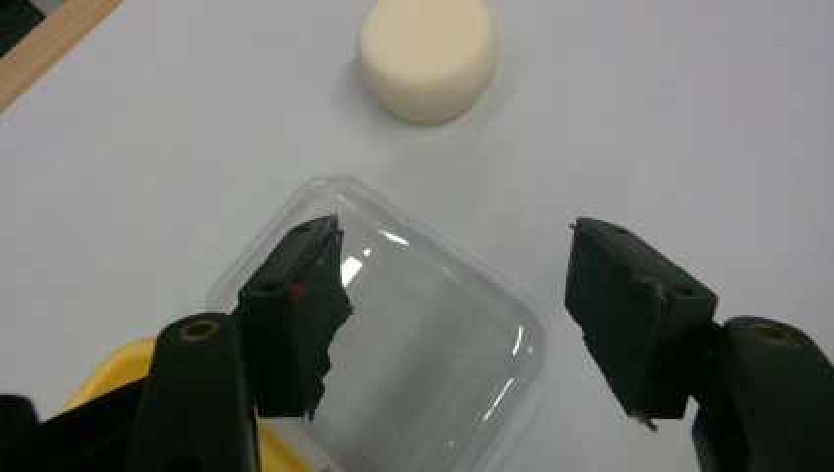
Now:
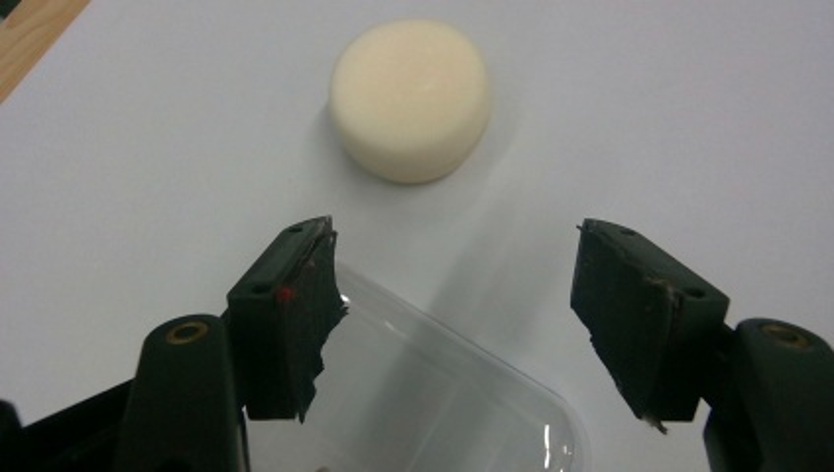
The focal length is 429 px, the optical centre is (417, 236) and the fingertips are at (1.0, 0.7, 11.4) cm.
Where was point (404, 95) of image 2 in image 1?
[423, 41]
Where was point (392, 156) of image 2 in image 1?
[410, 98]
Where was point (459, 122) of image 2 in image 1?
[467, 66]
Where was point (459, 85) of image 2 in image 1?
[468, 31]
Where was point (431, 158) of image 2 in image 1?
[444, 100]
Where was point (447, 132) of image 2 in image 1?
[457, 75]
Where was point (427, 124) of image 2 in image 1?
[441, 64]
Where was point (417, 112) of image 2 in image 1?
[433, 54]
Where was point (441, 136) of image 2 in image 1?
[452, 79]
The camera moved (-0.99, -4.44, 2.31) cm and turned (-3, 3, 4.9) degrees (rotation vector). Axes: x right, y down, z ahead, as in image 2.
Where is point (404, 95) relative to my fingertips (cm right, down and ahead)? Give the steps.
Match in image 1: (423, 41)
Lens distortion: small
Corrected for the turn = (423, 41) rotated by (3, -3, -4.9) degrees = (382, 14)
Shift in y = 14 − 95 = -81 px
Pixels from centre = 14 − 236 = -222 px
Depth = (focal length × move down − pixels from centre × move ahead) / shift = (429 × (-4.44) − (-222) × 2.31) / (-81) = (-1904.76 − (-512.82)) / (-81) = -1391.94 / (-81) = 17.2 cm
Right of the camera = (x − centre x) × depth / focal length = (404 − 417) × 17.2 / 429 = -0.5 cm
Down from the camera = (y − centre y) × depth / focal length = (95 − 236) × 17.2 / 429 = -5.7 cm
Offset = (right, down, depth) − fingertips = (-0.5, -5.7, 17.2) − (1.0, 0.7, 11.4) = (-1.5, -6.4, 5.8) cm
Between the fingers? no
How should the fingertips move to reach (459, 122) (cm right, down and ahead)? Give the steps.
Match in image 1: (467, 66)
Lens distortion: small
Corrected for the turn = (467, 66) rotated by (3, -3, -4.9) degrees = (429, 37)
Shift in y = 37 − 122 = -85 px
Pixels from centre = 37 − 236 = -199 px
Depth = (focal length × move down − pixels from centre × move ahead) / shift = (429 × (-4.44) − (-199) × 2.31) / (-85) = (-1904.76 − (-459.69)) / (-85) = -1445.07 / (-85) = 17.0 cm
Right of the camera = (x − centre x) × depth / focal length = (459 − 417) × 17.0 / 429 = 1.7 cm
Down from the camera = (y − centre y) × depth / focal length = (122 − 236) × 17.0 / 429 = -4.5 cm
Offset = (right, down, depth) − fingertips = (1.7, -4.5, 17.0) − (1.0, 0.7, 11.4) = (0.7, -5.2, 5.6) cm
Between the fingers? no
